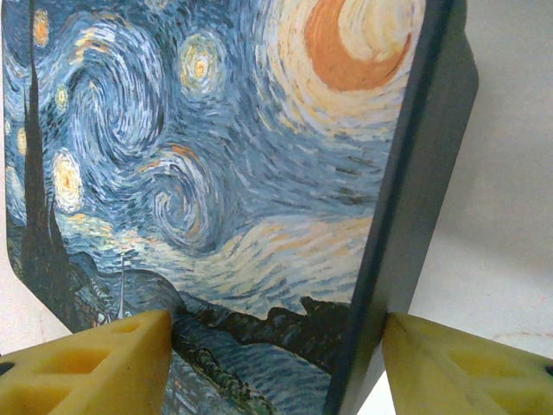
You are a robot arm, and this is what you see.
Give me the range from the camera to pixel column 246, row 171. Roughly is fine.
73 mm.

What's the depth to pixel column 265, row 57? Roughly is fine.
67 mm.

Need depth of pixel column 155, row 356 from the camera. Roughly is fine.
81 mm.

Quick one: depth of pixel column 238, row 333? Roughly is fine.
79 mm.

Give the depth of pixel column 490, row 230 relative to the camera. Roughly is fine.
111 mm.

